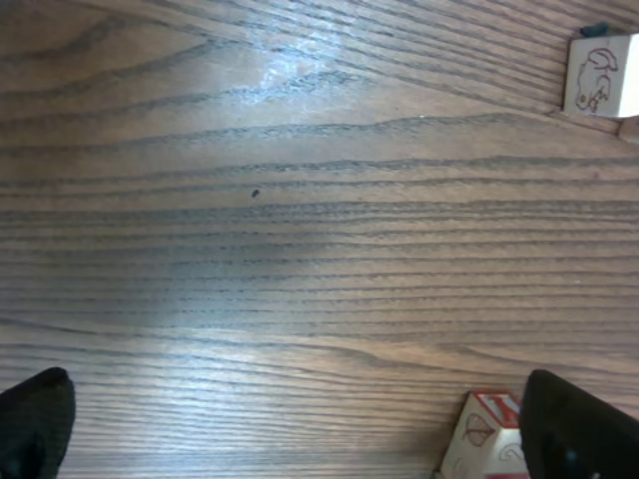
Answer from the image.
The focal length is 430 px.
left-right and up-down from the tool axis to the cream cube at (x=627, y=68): Right by 12.8 centimetres and up by 6.0 centimetres
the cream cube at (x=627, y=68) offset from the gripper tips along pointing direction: 10.3 centimetres
